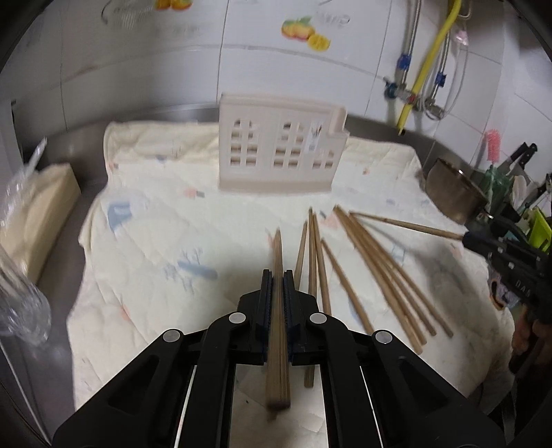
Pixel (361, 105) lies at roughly 0.406 meters from the camera.
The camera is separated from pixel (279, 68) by 0.312 meters.
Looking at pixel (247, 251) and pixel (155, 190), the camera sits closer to pixel (247, 251).
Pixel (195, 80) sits 0.286 meters from the camera.
